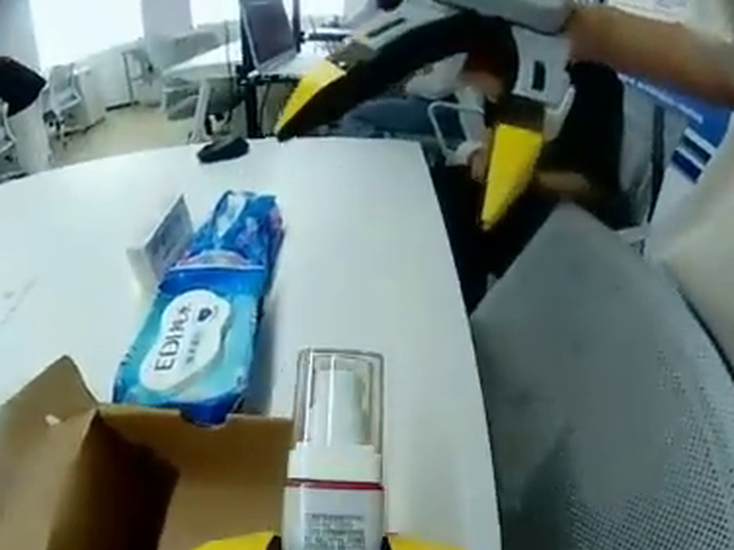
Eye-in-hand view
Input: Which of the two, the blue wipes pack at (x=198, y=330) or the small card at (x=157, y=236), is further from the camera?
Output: small card
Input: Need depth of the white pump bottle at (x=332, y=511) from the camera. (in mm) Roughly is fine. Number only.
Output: 91
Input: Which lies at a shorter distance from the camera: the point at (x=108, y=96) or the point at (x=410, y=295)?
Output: point at (x=410, y=295)
